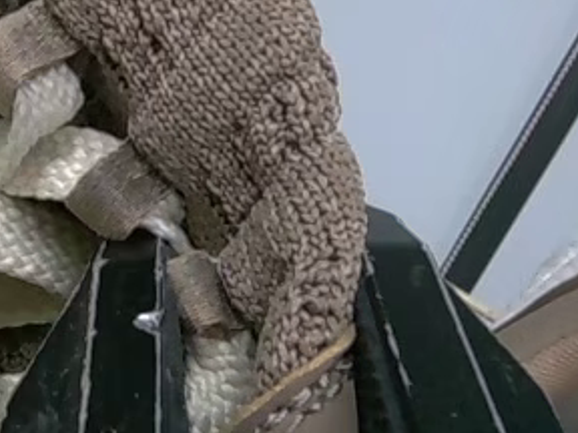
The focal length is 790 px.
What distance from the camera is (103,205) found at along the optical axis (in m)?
0.084

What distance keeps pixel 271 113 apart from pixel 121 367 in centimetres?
2.8

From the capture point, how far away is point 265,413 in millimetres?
73

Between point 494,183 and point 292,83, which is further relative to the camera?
point 494,183

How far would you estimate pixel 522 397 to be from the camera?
0.069 m

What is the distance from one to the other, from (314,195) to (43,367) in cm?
3.0

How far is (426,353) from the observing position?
71mm

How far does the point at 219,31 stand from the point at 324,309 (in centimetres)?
2.9

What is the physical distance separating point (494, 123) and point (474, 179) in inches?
2.12

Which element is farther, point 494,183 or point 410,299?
point 494,183

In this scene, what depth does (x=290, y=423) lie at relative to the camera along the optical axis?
73 mm

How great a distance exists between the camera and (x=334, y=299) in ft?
0.250

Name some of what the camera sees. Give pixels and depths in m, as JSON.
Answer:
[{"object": "laced large shoe", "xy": [167, 5], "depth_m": 0.076}]

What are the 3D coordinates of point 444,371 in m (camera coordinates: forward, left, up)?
(0.069, -0.013, -0.013)

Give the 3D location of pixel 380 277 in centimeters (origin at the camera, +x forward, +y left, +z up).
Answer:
(8.0, -0.8, -0.6)

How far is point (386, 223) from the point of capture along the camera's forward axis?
89mm

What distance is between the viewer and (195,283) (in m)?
0.083
